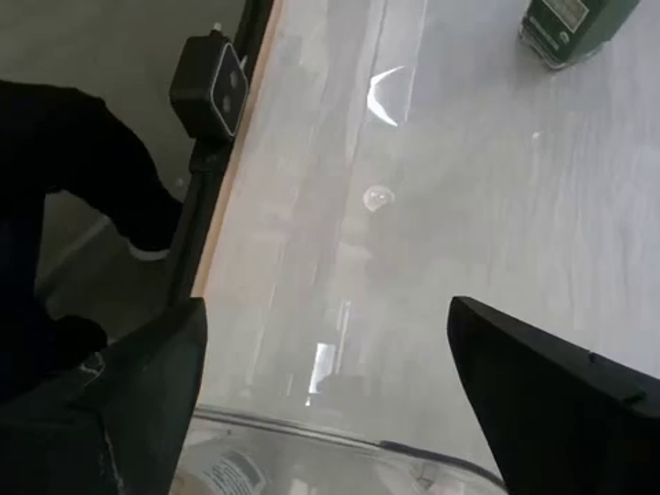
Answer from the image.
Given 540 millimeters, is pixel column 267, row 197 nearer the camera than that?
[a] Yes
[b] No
[a] Yes
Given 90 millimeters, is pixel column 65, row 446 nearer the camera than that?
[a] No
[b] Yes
[b] Yes
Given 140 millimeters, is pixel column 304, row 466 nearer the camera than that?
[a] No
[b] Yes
[a] No
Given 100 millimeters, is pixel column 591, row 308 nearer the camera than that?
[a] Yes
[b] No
[b] No
